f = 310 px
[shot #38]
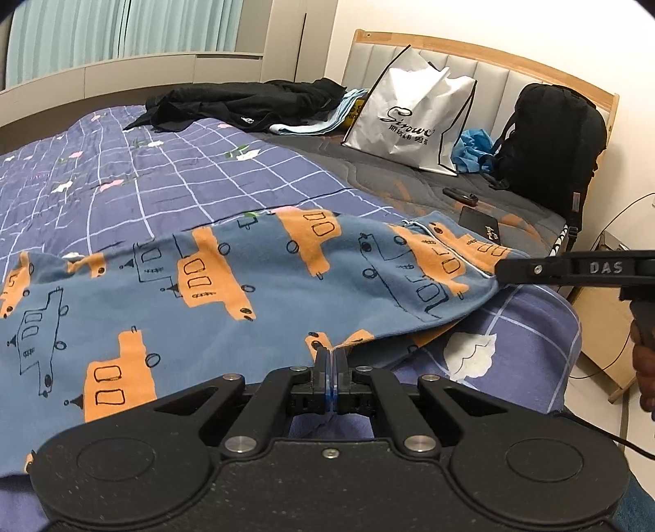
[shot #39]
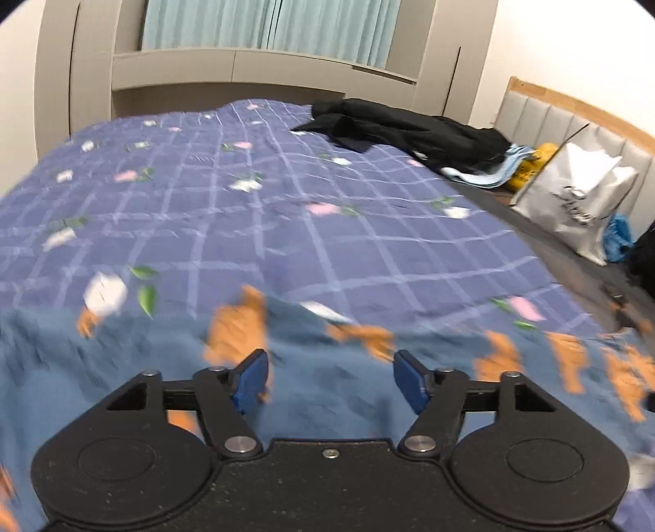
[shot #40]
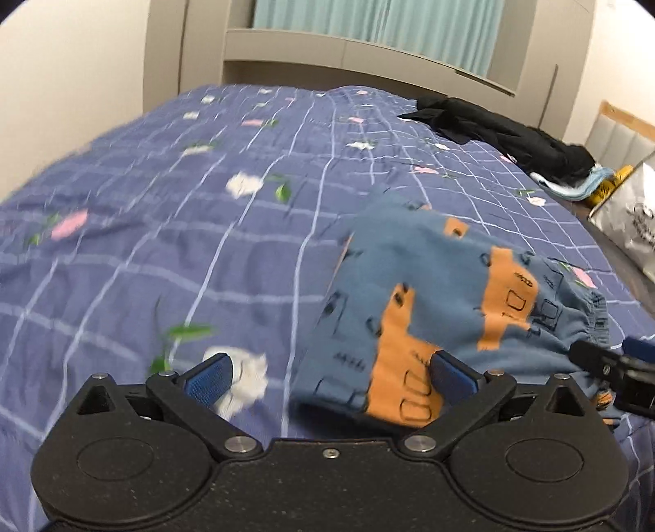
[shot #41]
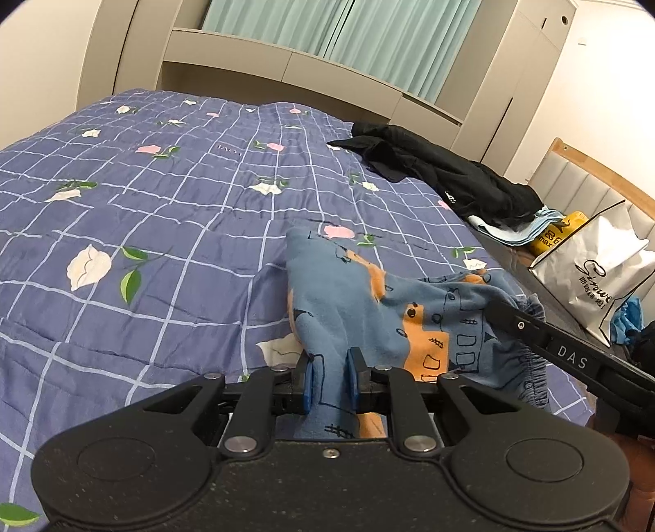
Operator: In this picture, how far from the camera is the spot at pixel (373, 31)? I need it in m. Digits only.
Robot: 1.561
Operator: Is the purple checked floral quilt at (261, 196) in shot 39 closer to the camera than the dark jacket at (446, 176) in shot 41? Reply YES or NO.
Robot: YES
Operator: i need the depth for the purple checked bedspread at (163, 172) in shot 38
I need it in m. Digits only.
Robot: 0.399
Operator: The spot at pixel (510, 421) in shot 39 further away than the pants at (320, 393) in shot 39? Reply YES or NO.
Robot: NO
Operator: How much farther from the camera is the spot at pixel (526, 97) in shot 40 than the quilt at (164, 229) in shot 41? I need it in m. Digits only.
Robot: 1.202
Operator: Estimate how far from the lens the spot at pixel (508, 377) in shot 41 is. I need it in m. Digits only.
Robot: 0.194
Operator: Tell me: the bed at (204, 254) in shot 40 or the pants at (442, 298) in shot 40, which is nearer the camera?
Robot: pants
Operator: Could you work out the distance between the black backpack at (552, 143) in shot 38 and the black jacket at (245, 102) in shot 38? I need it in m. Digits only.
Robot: 0.949
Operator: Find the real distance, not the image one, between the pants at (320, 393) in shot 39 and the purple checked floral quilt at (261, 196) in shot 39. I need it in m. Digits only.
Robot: 0.319
